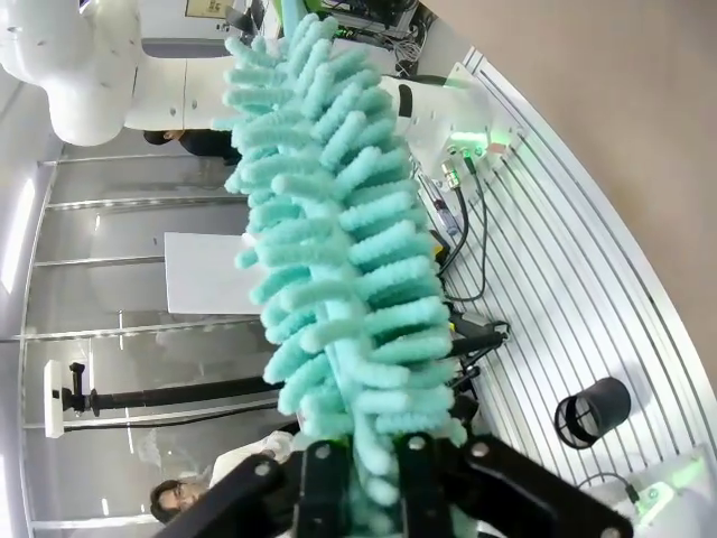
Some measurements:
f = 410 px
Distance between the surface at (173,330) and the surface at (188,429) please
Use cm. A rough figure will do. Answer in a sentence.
The actual distance between the surface at (173,330) and the surface at (188,429) is close to 77 cm.
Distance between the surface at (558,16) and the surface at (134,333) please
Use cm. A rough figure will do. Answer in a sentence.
The actual distance between the surface at (558,16) and the surface at (134,333) is close to 301 cm.
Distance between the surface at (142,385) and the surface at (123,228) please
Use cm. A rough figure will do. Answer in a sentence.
The actual distance between the surface at (142,385) and the surface at (123,228) is close to 134 cm.
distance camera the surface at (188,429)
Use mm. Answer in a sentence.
The surface at (188,429) is at a depth of 2359 mm.
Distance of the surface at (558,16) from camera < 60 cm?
Yep
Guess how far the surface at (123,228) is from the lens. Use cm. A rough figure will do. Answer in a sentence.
The surface at (123,228) lies at roughly 294 cm from the camera.
